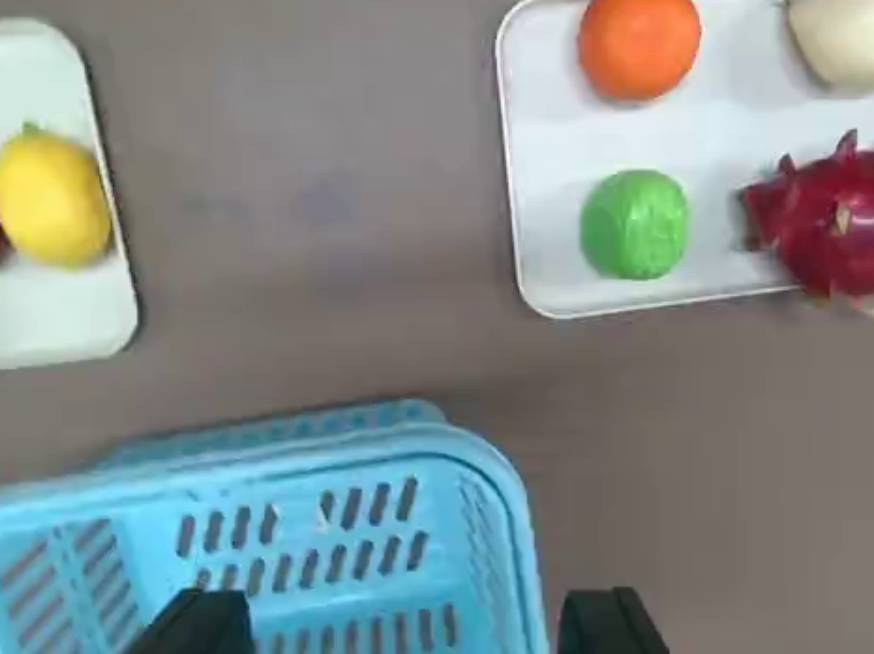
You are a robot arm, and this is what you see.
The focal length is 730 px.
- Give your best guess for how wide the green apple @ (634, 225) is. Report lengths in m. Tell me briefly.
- Side to side, the width of the green apple @ (634, 225) is about 0.076 metres.
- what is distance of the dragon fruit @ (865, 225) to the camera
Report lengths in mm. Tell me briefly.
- In this image, the depth of the dragon fruit @ (865, 225) is roughly 453 millimetres.
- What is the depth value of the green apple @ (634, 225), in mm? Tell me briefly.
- The distance between the lens and the green apple @ (634, 225) is 460 millimetres.
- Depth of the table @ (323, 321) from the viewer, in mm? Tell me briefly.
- From the viewpoint of this photo, the table @ (323, 321) is 528 millimetres away.
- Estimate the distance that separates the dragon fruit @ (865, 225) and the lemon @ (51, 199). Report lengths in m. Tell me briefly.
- The distance of the dragon fruit @ (865, 225) from the lemon @ (51, 199) is about 0.503 metres.
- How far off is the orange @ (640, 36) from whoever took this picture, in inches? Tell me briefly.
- From the viewpoint of this photo, the orange @ (640, 36) is 16.8 inches away.
